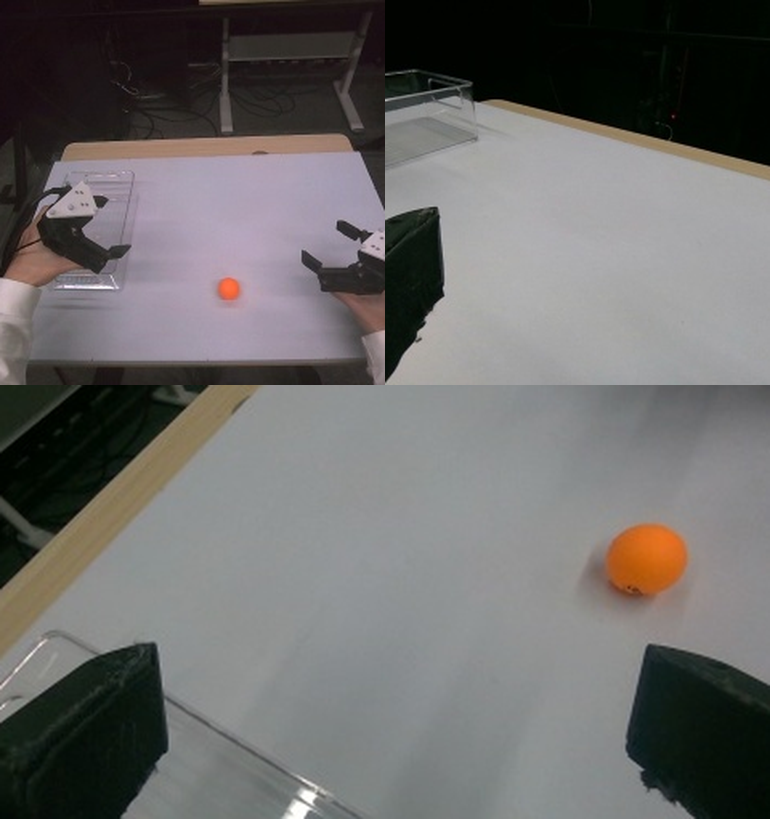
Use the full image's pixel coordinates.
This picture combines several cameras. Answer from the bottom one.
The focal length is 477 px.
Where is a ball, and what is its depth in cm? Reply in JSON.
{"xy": [648, 559], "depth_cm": 25.5}
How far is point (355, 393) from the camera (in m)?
0.45
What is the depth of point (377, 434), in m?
0.41
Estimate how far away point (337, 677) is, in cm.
29.6
